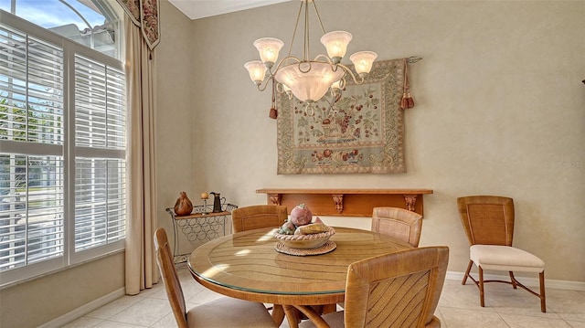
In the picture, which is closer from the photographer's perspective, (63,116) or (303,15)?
(63,116)

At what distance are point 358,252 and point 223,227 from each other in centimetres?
270

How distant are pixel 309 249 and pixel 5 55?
7.90ft

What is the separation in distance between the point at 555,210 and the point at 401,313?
9.32ft

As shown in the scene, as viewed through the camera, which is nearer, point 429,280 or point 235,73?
point 429,280

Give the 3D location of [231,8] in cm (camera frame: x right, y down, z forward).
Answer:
(-81, -208, 401)

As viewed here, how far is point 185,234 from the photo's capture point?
3.92 metres

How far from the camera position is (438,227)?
10.7ft

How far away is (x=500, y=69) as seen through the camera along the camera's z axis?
3100 millimetres

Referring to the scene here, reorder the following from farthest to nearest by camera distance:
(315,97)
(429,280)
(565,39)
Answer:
(565,39), (315,97), (429,280)

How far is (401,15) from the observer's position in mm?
3381

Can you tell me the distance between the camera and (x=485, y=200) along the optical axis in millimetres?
3002

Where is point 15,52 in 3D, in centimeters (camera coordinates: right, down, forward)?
(-194, -78, 210)

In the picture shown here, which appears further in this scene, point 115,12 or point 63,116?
point 115,12

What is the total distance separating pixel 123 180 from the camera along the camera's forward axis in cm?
297

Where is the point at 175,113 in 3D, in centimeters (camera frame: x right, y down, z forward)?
(-150, -64, 383)

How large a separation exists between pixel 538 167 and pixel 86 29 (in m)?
4.51

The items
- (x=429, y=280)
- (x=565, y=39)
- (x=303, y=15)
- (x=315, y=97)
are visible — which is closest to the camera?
(x=429, y=280)

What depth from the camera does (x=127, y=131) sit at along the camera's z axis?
2.93 m

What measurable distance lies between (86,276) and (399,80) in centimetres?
360

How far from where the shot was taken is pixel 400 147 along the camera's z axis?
3.30m

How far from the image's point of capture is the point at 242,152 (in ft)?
13.1

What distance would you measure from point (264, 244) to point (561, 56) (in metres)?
3.39
